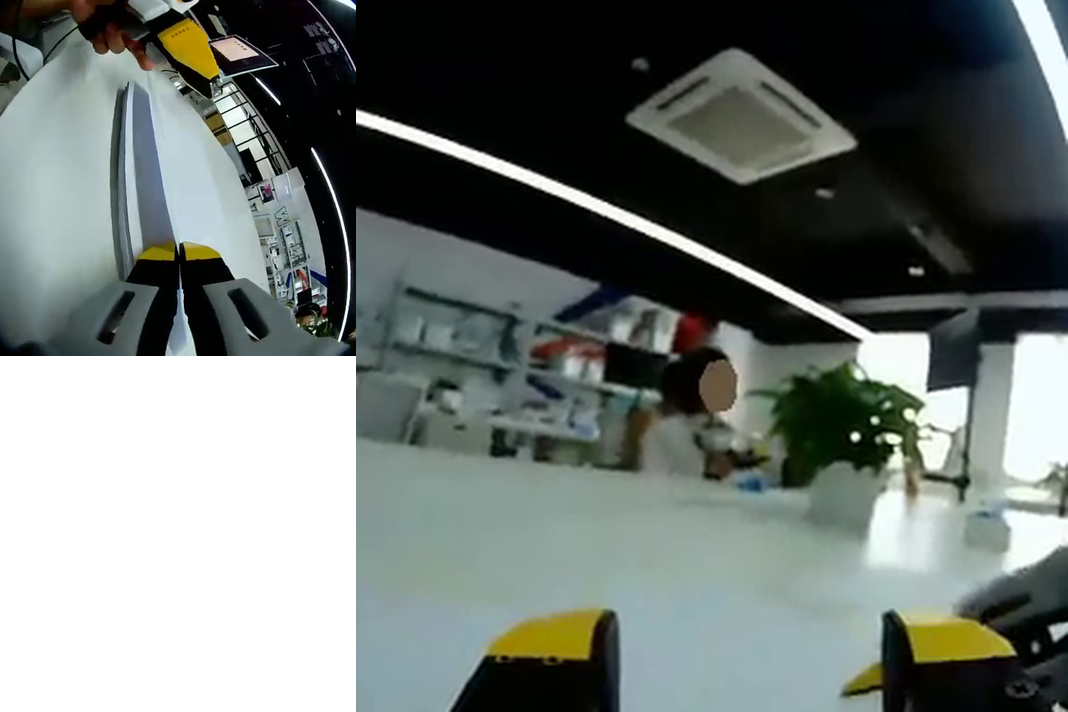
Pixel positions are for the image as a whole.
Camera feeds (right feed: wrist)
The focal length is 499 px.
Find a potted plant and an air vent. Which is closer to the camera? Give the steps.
Potted plant: at (846, 421), depth ≈ 90.7 cm
Air vent: at (739, 114), depth ≈ 223.9 cm
Compare the depths: 90.7 < 223.9
Closer: potted plant
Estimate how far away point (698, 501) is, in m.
1.031
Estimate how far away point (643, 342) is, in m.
5.912
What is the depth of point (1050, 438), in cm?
484.6
